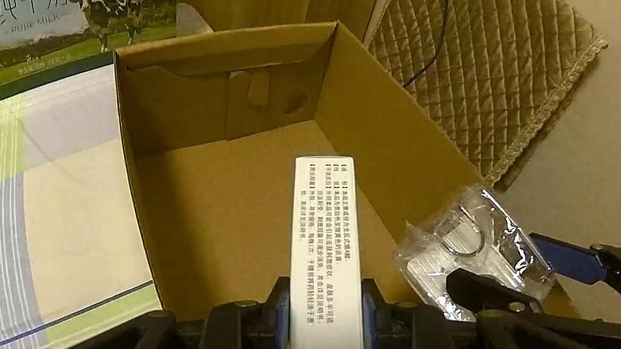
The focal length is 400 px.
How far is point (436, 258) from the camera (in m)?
0.209
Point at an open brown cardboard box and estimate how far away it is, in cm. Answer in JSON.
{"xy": [225, 181], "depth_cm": 37.5}
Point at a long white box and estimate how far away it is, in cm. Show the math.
Position in the image: (326, 244)
Opposite edges: (290, 275), (360, 275)
Apparent size = 360 - 290 = 70 px
Physical size ≈ 2.5 cm
Depth = focal length × physical size / apparent size = 400 × 2.5 / 70 = 14.3 cm
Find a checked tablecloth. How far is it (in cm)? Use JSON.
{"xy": [40, 181], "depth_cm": 32.2}
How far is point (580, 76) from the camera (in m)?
0.536
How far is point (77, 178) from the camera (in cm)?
33.5
